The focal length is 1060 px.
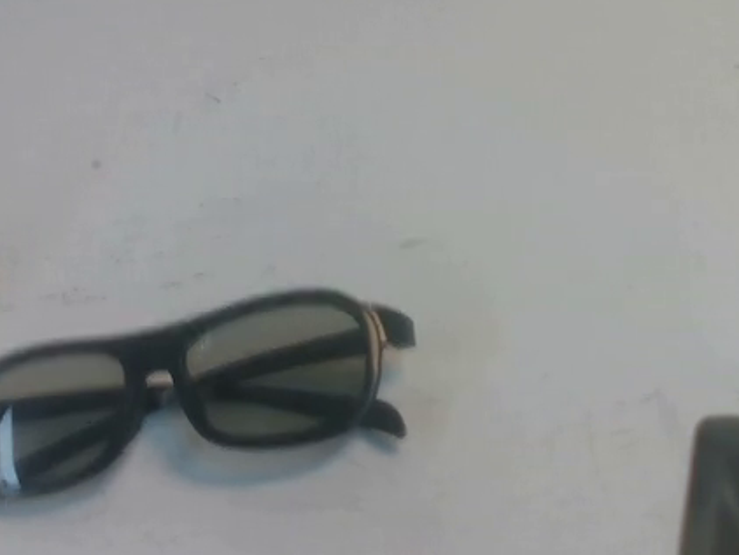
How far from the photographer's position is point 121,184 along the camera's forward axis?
534 mm

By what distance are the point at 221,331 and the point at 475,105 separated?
191 mm

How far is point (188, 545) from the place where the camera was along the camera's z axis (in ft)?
1.137

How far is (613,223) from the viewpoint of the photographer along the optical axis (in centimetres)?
40.9

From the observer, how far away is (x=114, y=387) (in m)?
0.372

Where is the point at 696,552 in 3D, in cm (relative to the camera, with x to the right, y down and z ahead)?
(3.6, 3.0, 11.7)

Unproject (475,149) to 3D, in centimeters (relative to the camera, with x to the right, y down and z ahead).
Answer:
(4.7, -5.7, 47.1)

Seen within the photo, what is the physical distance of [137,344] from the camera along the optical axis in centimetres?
37.4

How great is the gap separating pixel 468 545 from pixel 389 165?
8.33 inches

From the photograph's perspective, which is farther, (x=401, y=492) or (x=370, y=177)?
(x=370, y=177)

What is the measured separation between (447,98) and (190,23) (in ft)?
0.712

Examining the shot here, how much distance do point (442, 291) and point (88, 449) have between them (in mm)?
142

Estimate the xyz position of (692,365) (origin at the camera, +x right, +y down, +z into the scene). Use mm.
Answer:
(105, 29, 347)

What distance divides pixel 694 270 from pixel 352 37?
27.3 cm

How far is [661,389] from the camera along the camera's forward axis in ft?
1.126

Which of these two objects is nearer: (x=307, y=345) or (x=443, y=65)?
(x=307, y=345)

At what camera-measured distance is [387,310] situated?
15.68 inches

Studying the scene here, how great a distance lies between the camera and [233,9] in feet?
2.146

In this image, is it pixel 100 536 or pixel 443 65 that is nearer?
pixel 100 536

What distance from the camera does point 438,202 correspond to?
450 mm

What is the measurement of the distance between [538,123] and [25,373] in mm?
242
